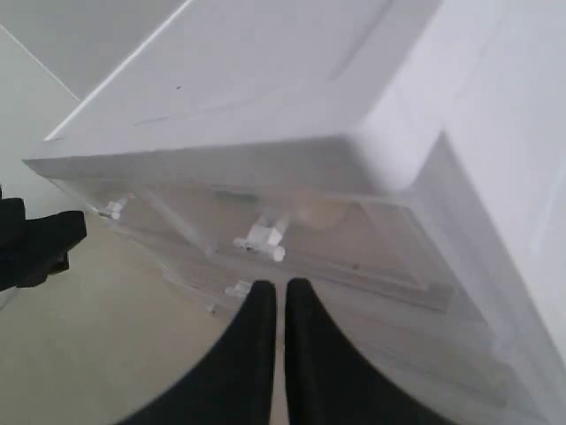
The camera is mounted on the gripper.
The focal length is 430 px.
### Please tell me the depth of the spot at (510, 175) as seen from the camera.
It's roughly 13.1 centimetres from the lens.

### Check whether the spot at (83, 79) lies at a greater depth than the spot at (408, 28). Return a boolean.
True

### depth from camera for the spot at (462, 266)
Maybe 12.5 centimetres.

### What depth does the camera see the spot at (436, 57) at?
Its depth is about 10.4 centimetres.

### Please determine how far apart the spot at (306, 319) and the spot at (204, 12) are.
Estimated: 30.5 centimetres.

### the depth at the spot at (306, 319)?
About 9.3 centimetres.

